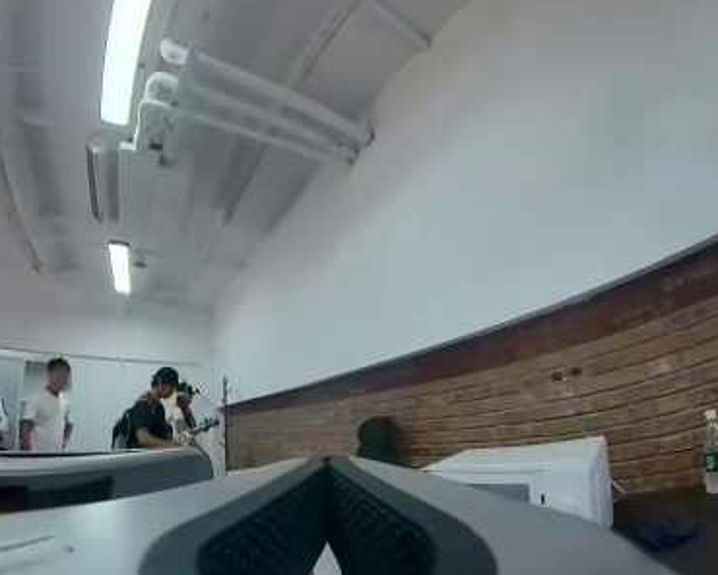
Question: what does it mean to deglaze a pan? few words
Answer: Loosening browned bits with liquid

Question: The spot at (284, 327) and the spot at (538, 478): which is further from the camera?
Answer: spot at (284, 327)

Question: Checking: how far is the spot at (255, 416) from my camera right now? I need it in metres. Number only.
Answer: 3.02

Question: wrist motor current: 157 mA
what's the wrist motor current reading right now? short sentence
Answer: The wrist motor current reads 157 mA.

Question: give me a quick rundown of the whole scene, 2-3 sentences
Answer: It's an indoor room seen from a low, tilted wide-angle view, with a white ceiling, white pipes and a long wall that is white above and brick below. A few people stand at the far left, one of them wearing a dark cap and dark top. The gripper is at the bottom edge, with a white boxy appliance and a clear bottle off to the right.

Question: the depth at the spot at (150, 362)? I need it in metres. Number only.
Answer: 3.69

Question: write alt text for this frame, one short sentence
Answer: Wide-angle gripper view of a room with a brick-and-white wall and people standing in the background.

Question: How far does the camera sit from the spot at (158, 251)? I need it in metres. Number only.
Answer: 3.01

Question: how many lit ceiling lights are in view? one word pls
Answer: Two

